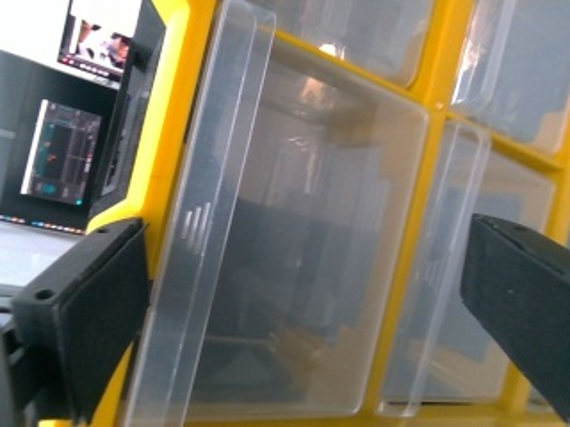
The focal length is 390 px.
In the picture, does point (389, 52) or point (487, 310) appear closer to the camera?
point (487, 310)

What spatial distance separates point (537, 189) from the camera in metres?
0.184

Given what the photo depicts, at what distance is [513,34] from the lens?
0.167 m

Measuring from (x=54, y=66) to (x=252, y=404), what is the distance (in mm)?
1604

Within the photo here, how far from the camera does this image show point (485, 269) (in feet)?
0.299

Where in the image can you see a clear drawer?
(316, 249)

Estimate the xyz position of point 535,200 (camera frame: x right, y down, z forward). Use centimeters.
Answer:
(11.6, -0.6, 18.4)

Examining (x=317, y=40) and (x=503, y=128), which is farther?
(x=503, y=128)

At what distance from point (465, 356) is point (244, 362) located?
0.106m

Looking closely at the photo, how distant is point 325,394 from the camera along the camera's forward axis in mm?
133

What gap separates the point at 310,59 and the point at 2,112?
1.806 meters

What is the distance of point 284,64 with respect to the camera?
121 mm

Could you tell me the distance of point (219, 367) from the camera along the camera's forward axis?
11.9 cm

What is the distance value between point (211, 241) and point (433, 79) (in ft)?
0.340

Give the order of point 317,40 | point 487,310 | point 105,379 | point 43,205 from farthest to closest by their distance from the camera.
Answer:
point 43,205, point 317,40, point 487,310, point 105,379

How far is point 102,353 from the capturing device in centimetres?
6.7

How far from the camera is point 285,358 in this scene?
12.9 centimetres

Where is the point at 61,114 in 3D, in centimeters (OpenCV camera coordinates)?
(-82.8, -36.6, 138.4)
